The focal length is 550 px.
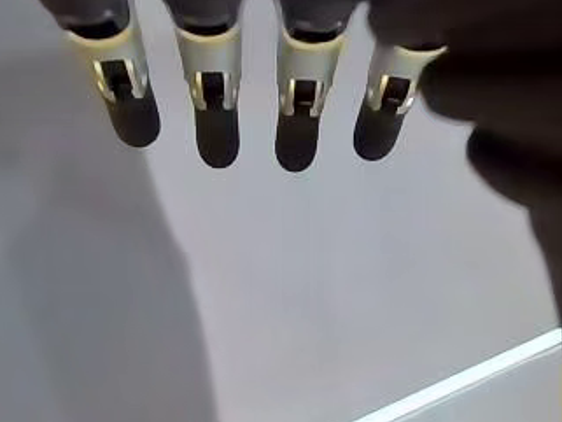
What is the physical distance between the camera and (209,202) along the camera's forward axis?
2.105ft

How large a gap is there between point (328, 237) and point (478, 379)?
0.338 m

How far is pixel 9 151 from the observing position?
561 millimetres

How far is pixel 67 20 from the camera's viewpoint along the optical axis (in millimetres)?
119

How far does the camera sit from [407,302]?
29.60 inches

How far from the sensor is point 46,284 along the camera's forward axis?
580mm

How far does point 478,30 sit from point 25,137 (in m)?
0.572

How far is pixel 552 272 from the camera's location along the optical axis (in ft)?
0.306

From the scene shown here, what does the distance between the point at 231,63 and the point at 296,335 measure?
57.2cm

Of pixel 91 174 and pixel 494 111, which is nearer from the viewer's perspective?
pixel 494 111

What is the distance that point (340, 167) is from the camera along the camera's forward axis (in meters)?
0.682

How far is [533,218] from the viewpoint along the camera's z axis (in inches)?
3.43

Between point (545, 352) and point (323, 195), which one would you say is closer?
point (323, 195)

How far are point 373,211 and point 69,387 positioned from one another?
0.430 meters

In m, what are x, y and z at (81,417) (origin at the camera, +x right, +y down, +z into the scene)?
(-0.235, 0.241, 0.603)

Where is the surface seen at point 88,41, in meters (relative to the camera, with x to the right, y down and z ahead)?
(-0.045, -0.039, 0.135)

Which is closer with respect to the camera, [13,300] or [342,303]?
[13,300]

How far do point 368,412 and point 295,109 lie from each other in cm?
64.4

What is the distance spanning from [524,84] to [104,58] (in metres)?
0.106

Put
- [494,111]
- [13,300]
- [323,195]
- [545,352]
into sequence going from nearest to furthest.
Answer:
[494,111] < [13,300] < [323,195] < [545,352]

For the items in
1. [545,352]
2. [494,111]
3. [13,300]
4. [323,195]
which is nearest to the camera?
[494,111]

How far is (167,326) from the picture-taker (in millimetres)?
633

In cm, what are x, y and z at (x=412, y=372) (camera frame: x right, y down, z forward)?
(18.9, 23.1, 77.0)
